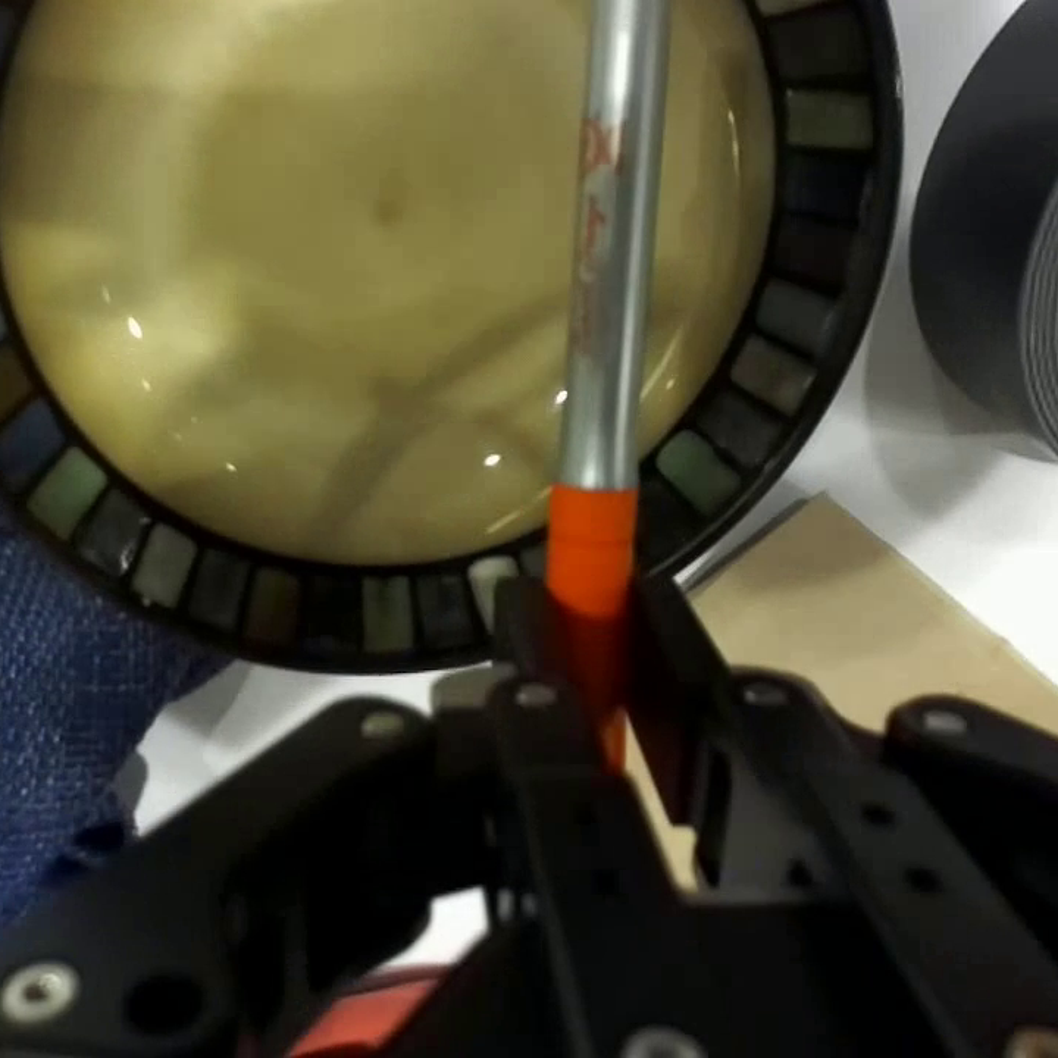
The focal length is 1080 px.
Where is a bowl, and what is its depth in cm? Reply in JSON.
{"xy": [263, 296], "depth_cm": 26.6}
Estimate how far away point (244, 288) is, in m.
0.26
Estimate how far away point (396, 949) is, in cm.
12.2
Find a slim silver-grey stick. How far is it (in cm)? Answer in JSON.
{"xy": [612, 263], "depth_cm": 14.8}
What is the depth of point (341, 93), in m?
0.25
